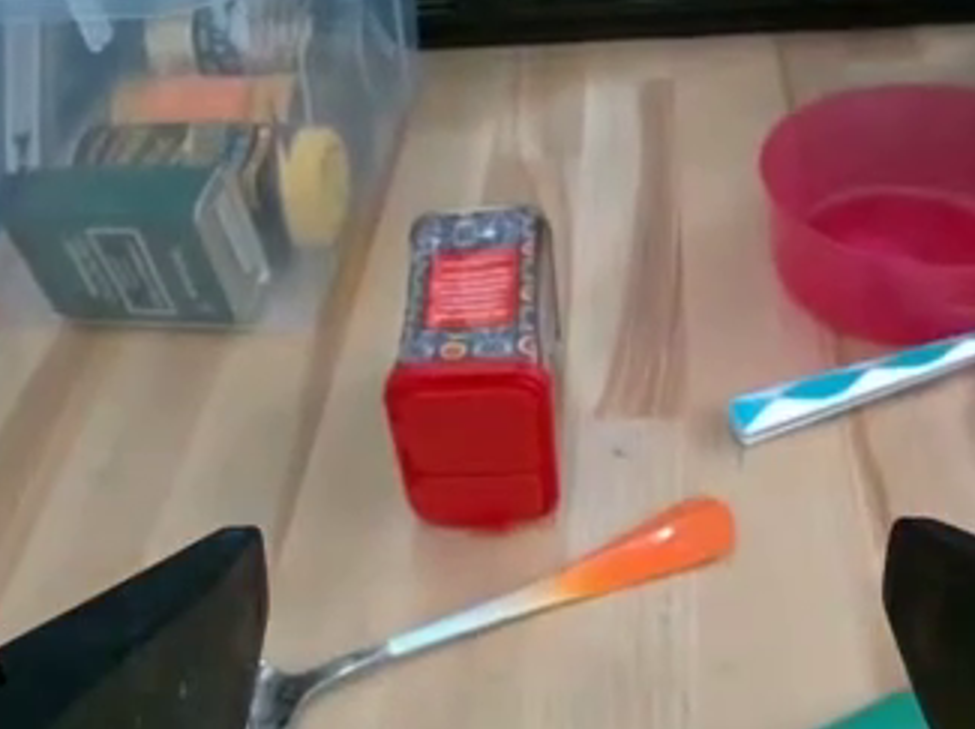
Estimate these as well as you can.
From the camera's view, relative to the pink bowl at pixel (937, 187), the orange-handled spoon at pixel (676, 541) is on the left.
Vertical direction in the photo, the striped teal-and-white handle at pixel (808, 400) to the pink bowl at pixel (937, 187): up.
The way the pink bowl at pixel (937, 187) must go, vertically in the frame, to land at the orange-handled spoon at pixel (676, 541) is down.
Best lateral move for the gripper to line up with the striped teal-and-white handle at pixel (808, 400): right.
